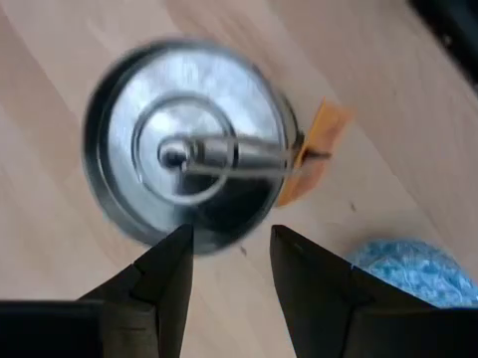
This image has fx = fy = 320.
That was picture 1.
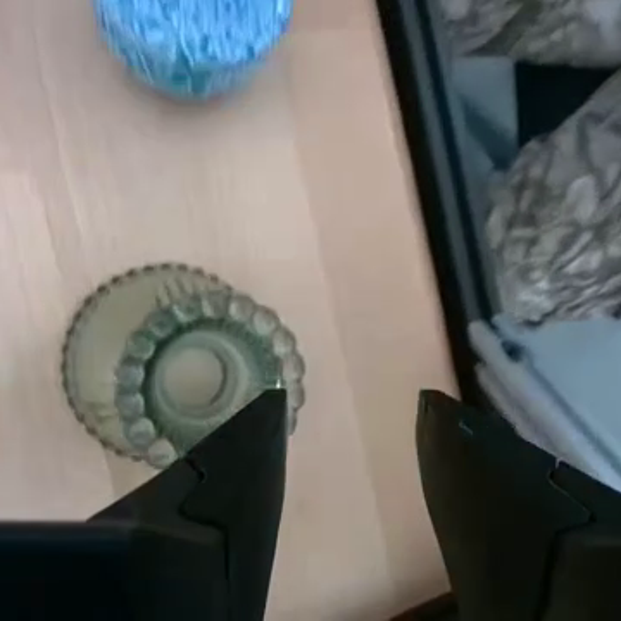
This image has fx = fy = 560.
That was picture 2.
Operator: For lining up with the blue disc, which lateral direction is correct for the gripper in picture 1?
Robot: right
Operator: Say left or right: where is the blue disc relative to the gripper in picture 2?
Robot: left
